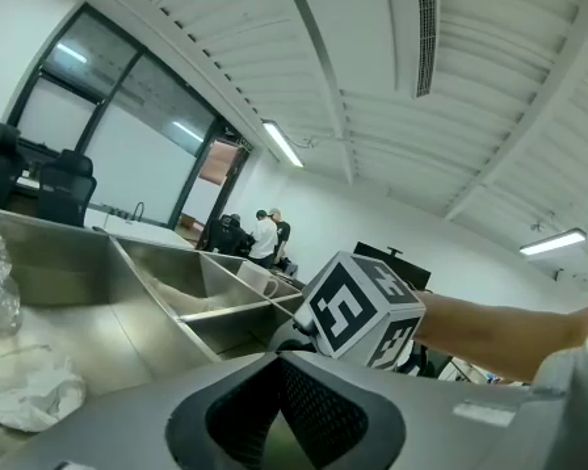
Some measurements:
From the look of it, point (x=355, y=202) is 3.36 m from the camera.
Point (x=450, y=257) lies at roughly 2.78 m from the camera.
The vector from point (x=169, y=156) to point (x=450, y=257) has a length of 4.51 m.
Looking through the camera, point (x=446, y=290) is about 2.70 m away.
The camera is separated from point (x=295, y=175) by 3.77 m.
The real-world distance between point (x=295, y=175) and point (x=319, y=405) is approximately 3.90 m.
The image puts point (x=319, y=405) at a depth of 0.07 m.
